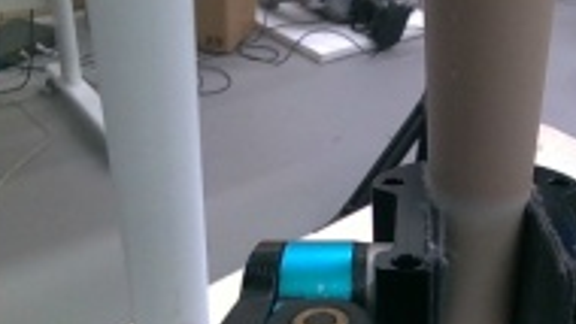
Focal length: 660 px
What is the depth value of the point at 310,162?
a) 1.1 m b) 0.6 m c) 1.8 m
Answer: c) 1.8 m
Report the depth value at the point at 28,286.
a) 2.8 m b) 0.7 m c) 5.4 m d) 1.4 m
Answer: d) 1.4 m
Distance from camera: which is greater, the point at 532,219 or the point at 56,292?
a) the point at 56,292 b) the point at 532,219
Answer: a) the point at 56,292
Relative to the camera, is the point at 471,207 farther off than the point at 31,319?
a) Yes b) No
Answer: b) No
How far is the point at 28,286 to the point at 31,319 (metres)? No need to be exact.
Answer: 0.1 m
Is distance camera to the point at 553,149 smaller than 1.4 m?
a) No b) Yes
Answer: b) Yes
